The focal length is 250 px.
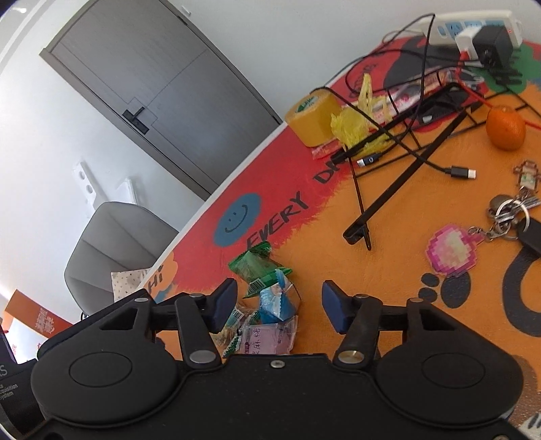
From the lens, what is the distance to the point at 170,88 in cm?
147.1

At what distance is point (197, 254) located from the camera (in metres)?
0.39

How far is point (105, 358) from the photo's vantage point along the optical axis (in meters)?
0.05

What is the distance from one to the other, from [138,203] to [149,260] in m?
1.03

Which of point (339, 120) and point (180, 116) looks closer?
point (339, 120)

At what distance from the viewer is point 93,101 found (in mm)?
1250

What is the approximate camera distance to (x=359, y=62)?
1.430 feet

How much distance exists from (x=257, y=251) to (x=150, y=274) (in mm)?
343

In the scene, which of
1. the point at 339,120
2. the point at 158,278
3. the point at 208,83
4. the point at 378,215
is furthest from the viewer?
the point at 208,83

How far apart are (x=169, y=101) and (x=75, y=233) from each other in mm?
1272

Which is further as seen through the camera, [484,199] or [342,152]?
[342,152]

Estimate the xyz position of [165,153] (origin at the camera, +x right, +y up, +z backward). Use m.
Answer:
(-0.820, 0.506, -1.663)

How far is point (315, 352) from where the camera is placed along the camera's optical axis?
0.593 ft

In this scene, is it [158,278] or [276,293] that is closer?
[276,293]

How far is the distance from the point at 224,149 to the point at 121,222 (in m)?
1.17

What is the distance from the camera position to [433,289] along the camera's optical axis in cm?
15.1

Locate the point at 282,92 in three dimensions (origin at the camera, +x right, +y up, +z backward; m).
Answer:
(0.030, 0.797, -1.393)

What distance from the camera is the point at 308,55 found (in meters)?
0.85

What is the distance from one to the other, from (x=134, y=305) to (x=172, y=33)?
1.93 metres

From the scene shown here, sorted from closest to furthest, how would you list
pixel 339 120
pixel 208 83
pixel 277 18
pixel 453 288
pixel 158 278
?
pixel 453 288 < pixel 339 120 < pixel 158 278 < pixel 277 18 < pixel 208 83

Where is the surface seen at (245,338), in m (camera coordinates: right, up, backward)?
(-0.028, -0.098, -0.200)

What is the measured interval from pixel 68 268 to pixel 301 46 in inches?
49.82

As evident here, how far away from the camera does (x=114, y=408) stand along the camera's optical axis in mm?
32
